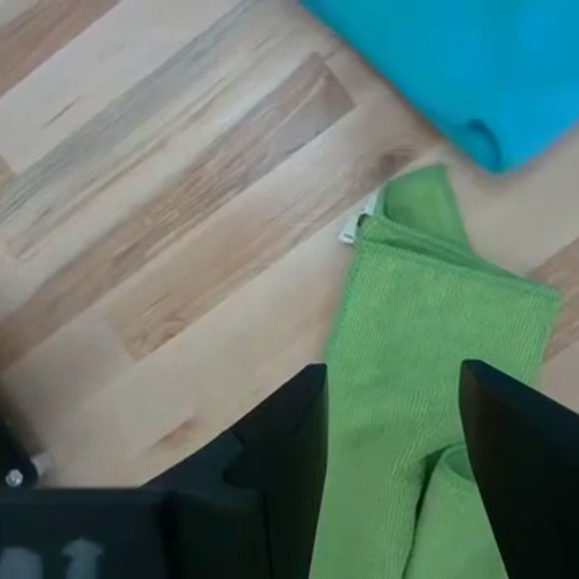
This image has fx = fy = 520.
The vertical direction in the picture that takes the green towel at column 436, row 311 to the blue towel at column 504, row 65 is up.
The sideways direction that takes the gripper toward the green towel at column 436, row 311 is right.
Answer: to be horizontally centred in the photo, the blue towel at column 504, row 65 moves left.
